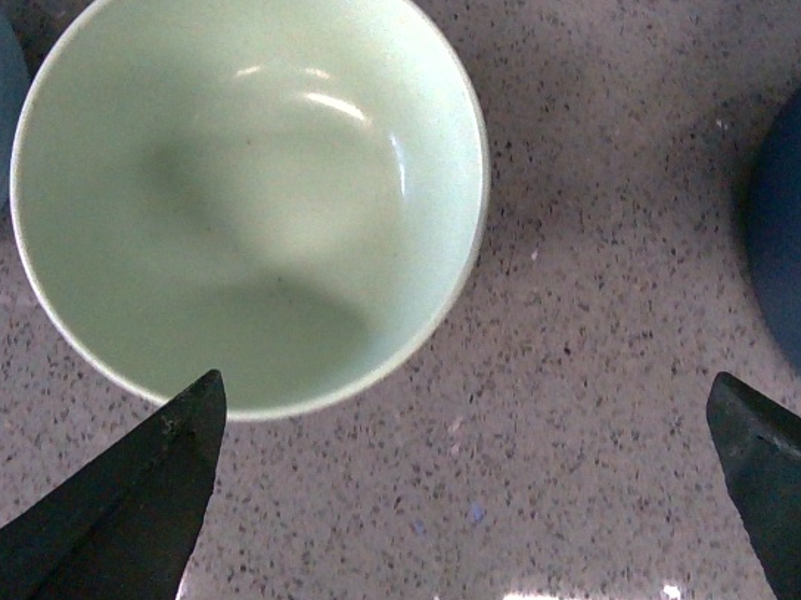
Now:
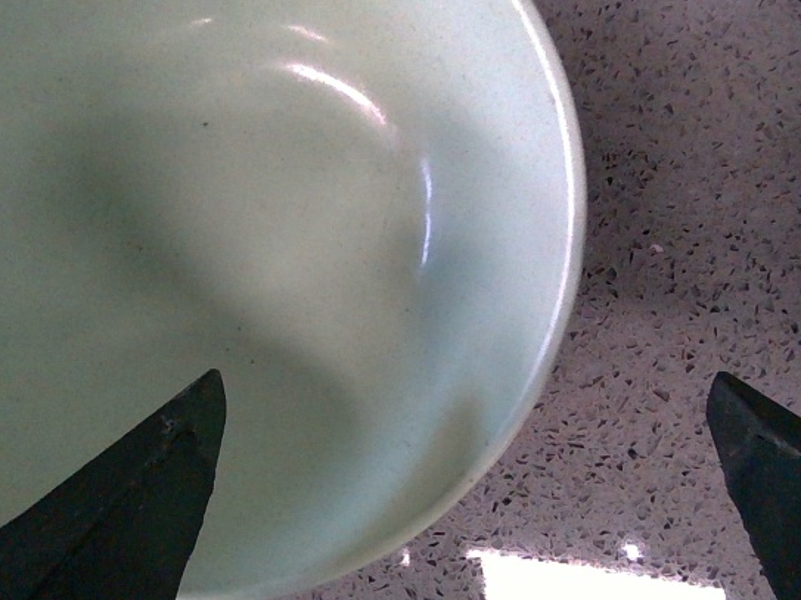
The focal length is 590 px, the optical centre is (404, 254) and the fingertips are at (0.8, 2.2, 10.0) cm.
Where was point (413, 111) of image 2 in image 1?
[389, 120]
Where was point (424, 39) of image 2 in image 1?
[390, 72]
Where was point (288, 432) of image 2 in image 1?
[319, 338]
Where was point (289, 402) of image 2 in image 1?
[318, 323]
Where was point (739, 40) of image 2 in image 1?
[609, 57]
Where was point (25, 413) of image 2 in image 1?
[145, 330]
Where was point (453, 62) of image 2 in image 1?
[408, 80]
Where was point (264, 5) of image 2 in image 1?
[286, 58]
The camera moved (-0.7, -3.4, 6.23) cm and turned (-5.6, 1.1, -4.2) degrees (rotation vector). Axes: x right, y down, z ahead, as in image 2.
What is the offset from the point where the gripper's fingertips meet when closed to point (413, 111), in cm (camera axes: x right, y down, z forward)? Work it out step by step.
In image 1: (389, 120)
Lens distortion: small
With the camera's turn undone = (389, 120) rotated by (5.6, -1.1, 4.2) degrees = (389, 57)
Shift in y = 57 - 111 = -54 px
Pixels from centre = 57 - 254 = -197 px
Depth = (focal length * move down - pixels from centre * move ahead) / shift = (590 * (-3.4) - (-197) * 6.23) / (-54) = (-2006 - (-1227.31)) / (-54) = -778.69 / (-54) = 14.4 cm
Right of the camera = (x - centre x) * depth / focal length = (413 - 404) * 14.4 / 590 = 0.2 cm
Down from the camera = (y - centre y) * depth / focal length = (111 - 254) * 14.4 / 590 = -3.5 cm
From the fingertips = (right, down, depth) - fingertips = (0.2, -3.5, 14.4) - (0.8, 2.2, 10.0) = (-0.6, -5.7, 4.4) cm
Between the fingers? no
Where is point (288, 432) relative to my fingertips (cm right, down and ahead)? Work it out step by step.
In image 1: (319, 338)
Lens distortion: small
With the camera's turn undone = (319, 338) rotated by (5.6, -1.1, 4.2) degrees = (304, 273)
Shift in y = 273 - 432 = -159 px
Pixels from centre = 273 - 254 = 19 px
Depth = (focal length * move down - pixels from centre * move ahead) / shift = (590 * (-3.4) - 19 * 6.23) / (-159) = (-2006 - 118.37) / (-159) = -2124.37 / (-159) = 13.4 cm
Right of the camera = (x - centre x) * depth / focal length = (288 - 404) * 13.4 / 590 = -2.6 cm
Down from the camera = (y - centre y) * depth / focal length = (432 - 254) * 13.4 / 590 = 4.0 cm
From the fingertips = (right, down, depth) - fingertips = (-2.6, 4.0, 13.4) - (0.8, 2.2, 10.0) = (-3.4, 1.8, 3.4) cm
Between the fingers? no
